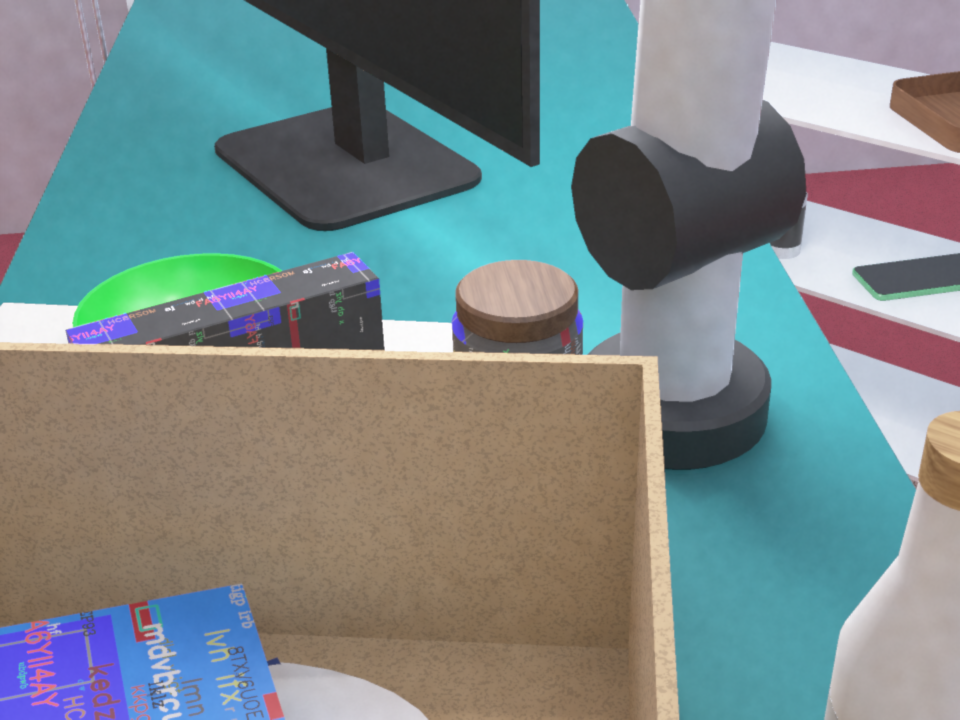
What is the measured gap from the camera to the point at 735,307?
0.733 meters

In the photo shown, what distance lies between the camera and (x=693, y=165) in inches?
26.03

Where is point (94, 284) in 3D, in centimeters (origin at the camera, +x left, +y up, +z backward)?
(29.0, 5.7, -95.9)

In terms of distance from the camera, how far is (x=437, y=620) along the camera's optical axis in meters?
0.627

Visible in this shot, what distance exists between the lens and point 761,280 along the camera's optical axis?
0.936 m

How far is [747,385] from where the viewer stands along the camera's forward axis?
760mm

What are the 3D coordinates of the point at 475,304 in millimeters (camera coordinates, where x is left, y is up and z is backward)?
(2, 28, -635)

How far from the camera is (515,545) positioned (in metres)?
0.596

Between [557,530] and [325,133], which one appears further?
[325,133]

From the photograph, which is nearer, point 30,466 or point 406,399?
point 406,399

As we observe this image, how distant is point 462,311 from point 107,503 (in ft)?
0.638

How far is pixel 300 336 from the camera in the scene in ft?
2.494

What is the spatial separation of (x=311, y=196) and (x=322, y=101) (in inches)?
9.39

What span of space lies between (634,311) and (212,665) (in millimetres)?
324

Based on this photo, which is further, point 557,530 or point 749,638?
point 749,638

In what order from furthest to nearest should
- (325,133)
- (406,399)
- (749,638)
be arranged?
(325,133) > (749,638) > (406,399)

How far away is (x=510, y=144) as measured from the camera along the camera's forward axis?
0.874m

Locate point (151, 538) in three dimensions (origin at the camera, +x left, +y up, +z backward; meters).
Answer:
(0.158, -0.086, -0.613)

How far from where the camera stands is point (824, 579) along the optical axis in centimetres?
66.9

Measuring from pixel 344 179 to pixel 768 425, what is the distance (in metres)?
0.459

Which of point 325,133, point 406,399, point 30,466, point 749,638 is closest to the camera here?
point 406,399

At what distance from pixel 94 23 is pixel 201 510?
2.489 m

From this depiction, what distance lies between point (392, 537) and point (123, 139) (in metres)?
0.722
